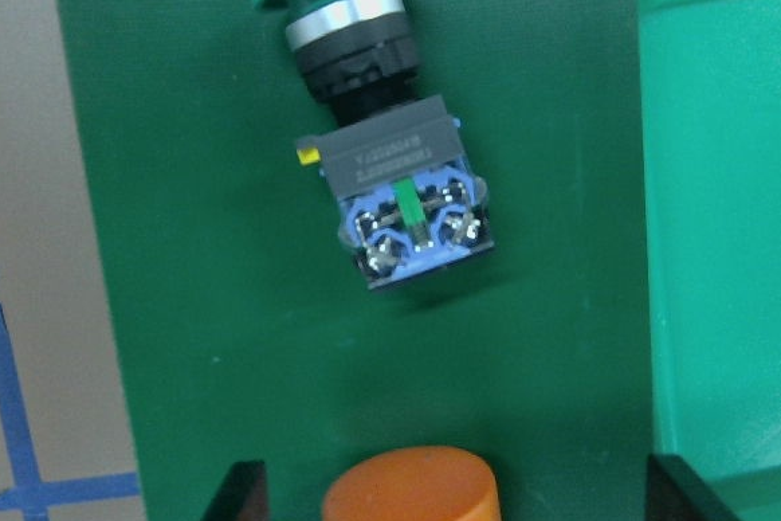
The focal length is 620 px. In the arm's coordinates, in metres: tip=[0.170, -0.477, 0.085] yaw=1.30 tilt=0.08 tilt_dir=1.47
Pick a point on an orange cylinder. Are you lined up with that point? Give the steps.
Orange cylinder: at (411, 494)
Where the gripper would land: (452, 471)
Offset right in the picture ≈ -0.010 m
Offset up in the picture ≈ -0.004 m
Picture right, in the arm's axes = (cos(yaw), sin(yaw)) = (cos(1.30), sin(1.30)) = (0.267, 0.964)
Picture up, in the arm's axes = (-sin(yaw), cos(yaw)) = (-0.964, 0.267)
Move = offset right · picture right + offset up · picture up = -0.010 · (0.267, 0.964) + (-0.004) · (-0.964, 0.267) = (0.001, -0.011) m
Target = tip + move = (0.170, -0.477) + (0.001, -0.011) = (0.171, -0.488) m
Length of the move = √(0.001² + (-0.011)²) = 0.011 m
Lined up (within 0.02 m)? 0.011 < 0.02, so yes
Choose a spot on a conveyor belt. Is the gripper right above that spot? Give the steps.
Conveyor belt: at (204, 326)
Where the gripper would land: (452, 471)
Offset right in the picture ≈ -0.064 m
Offset up in the picture ≈ 0.036 m
Picture right, in the arm's axes = (cos(yaw), sin(yaw)) = (cos(1.30), sin(1.30)) = (0.267, 0.964)
Picture up, in the arm's axes = (-sin(yaw), cos(yaw)) = (-0.964, 0.267)
Move = offset right · picture right + offset up · picture up = -0.064 · (0.267, 0.964) + 0.036 · (-0.964, 0.267) = (-0.052, -0.052) m
Target = tip + move = (0.170, -0.477) + (-0.052, -0.052) = (0.118, -0.529) m
Length of the move = √((-0.052)² + (-0.052)²) = 0.074 m
Lined up (within 0.02 m)? 0.074 ≥ 0.02, so no
